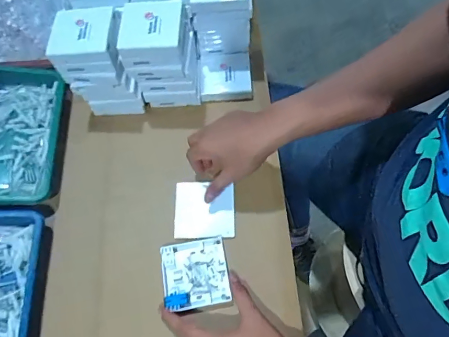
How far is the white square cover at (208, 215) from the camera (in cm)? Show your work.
Opposite edges: (174, 210), (234, 210)
Real span ≈ 8.8 cm
Span in pixels = 234 - 174 = 60 px
Focal length ≈ 380 px
Distance = focal length × real span / span in pixels = 380 × 8.8 / 60 = 55.7 cm
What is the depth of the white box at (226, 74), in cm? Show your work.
Opposite edges: (200, 77), (251, 77)
Real span ≈ 8.8 cm
Span in pixels = 251 - 200 = 51 px
Distance = focal length × real span / span in pixels = 380 × 8.8 / 51 = 65.6 cm
